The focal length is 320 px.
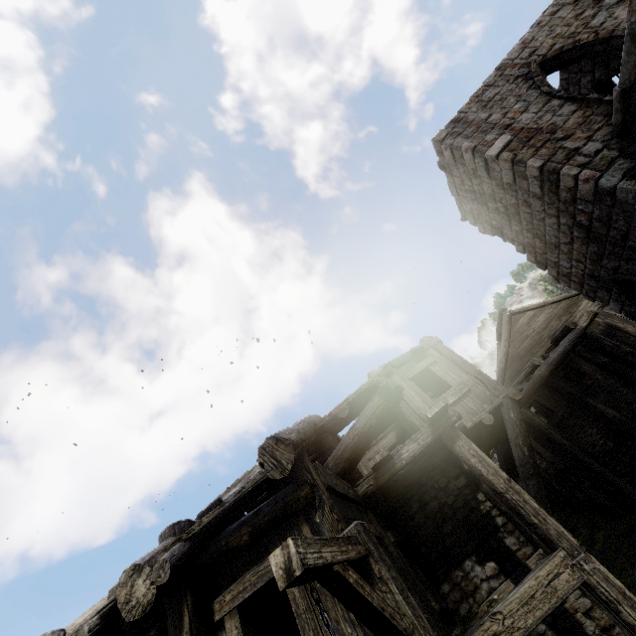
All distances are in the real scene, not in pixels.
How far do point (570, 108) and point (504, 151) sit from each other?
166cm

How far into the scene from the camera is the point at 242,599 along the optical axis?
4.09 metres

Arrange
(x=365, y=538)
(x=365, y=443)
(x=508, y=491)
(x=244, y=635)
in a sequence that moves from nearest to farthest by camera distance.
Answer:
(x=365, y=538) → (x=244, y=635) → (x=508, y=491) → (x=365, y=443)

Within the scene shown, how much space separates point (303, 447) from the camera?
5223 mm

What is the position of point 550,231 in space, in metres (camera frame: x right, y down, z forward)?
(7.19, -2.69, 9.85)

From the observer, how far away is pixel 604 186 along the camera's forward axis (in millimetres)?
7047

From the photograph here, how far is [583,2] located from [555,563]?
14.1 m

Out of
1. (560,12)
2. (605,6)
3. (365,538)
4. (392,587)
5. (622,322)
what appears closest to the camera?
(392,587)

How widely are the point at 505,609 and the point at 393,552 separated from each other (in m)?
1.78

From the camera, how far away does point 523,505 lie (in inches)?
216

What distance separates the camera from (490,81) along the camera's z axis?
999 cm

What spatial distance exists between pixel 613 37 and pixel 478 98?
316cm

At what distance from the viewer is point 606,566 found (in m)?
11.7

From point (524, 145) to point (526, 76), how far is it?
268 cm

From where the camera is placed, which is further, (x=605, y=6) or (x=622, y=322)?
(x=622, y=322)

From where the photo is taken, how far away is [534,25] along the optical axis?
9.87m

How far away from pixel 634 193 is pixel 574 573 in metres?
7.30

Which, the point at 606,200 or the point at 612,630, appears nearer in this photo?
the point at 612,630

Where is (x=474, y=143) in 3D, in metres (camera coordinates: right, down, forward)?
(4.64, -5.17, 9.42)

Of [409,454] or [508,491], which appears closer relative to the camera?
[508,491]

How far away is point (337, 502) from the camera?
5004mm

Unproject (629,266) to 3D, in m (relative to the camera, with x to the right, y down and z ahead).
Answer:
(8.44, -1.39, 8.62)

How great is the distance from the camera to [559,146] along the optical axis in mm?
7902
